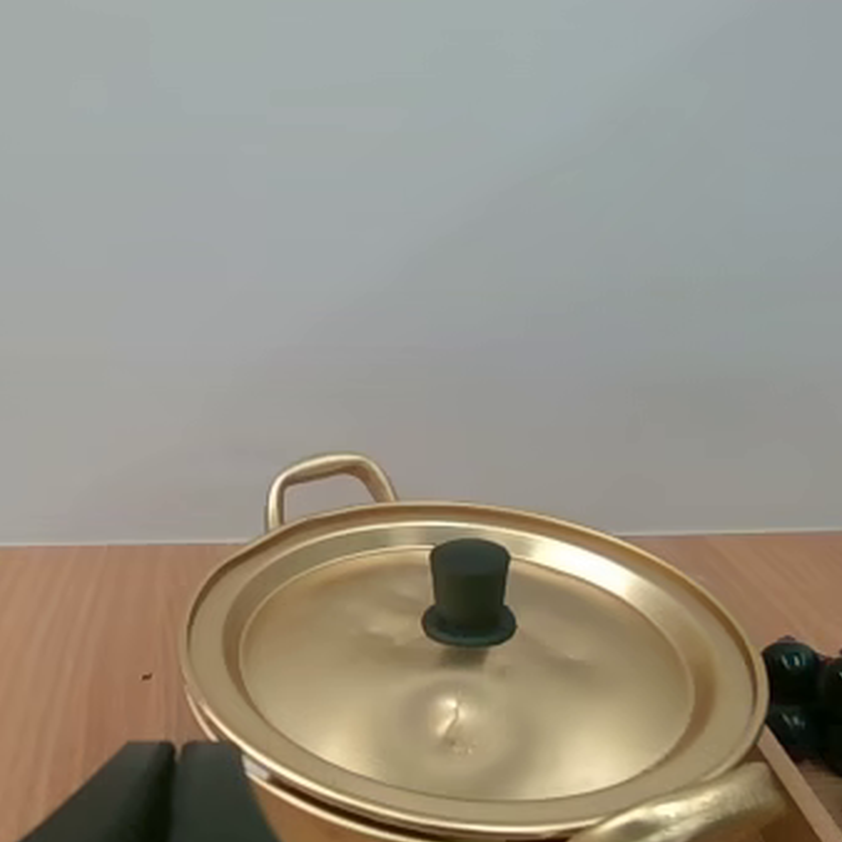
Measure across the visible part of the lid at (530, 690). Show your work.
Actual span ≈ 16.5 cm
Endpoints: (203, 586), (739, 757)
Apparent span = √((739 - 203)² + (757 - 586)²) = 563 px
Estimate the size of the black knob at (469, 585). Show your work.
Actual span ≈ 3.1 cm
Endpoints: (469, 539), (469, 646)
Apparent span = 646 - 539 = 107 px
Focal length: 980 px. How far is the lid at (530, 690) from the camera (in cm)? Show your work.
Depth = focal length · actual span / apparent span = 980 · 16.5 / 563 = 28.7 cm
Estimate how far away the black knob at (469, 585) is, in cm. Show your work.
Depth = focal length · actual span / apparent span = 980 · 3.1 / 107 = 28.4 cm
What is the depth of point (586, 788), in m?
0.24
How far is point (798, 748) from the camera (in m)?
0.33
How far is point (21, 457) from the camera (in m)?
0.48
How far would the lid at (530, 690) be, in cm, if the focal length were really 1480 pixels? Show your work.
Depth = focal length · actual span / apparent span = 1480 · 16.5 / 563 = 43.4 cm
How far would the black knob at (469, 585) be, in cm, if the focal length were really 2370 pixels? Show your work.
Depth = focal length · actual span / apparent span = 2370 · 3.1 / 107 = 68.7 cm
